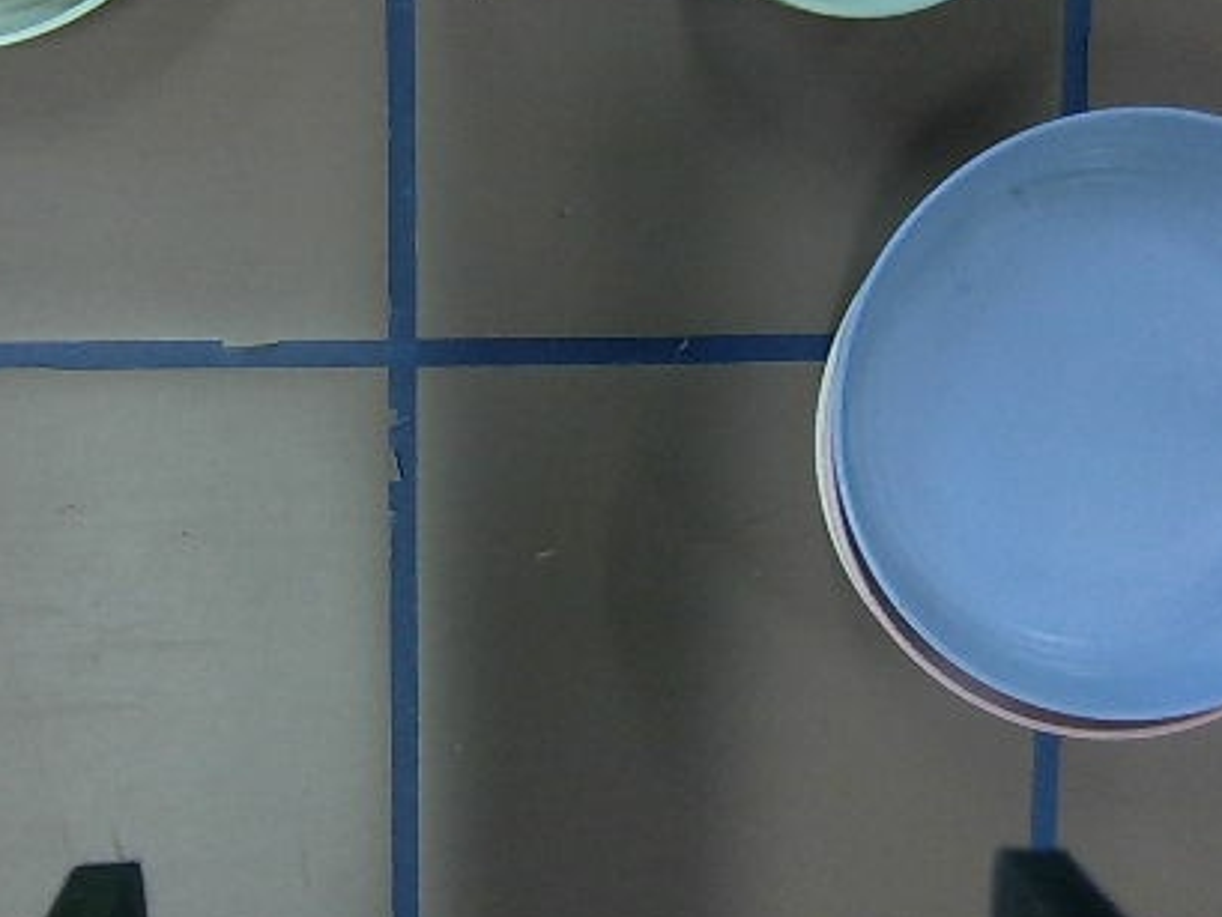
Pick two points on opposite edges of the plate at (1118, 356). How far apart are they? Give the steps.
True span ≈ 21.1 cm
Edges: (1117, 112), (1117, 718)
Apparent span = 718 − 112 = 606 px
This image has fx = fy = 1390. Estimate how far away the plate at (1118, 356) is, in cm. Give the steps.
Depth = focal length × true span ÷ apparent span = 1390 × 21.1 ÷ 606 = 48.4 cm
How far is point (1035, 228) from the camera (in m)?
0.490
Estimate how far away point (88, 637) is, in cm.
50.2
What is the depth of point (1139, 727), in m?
0.486
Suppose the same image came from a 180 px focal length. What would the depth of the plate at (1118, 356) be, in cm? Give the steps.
Depth = focal length × true span ÷ apparent span = 180 × 21.1 ÷ 606 = 6.3 cm
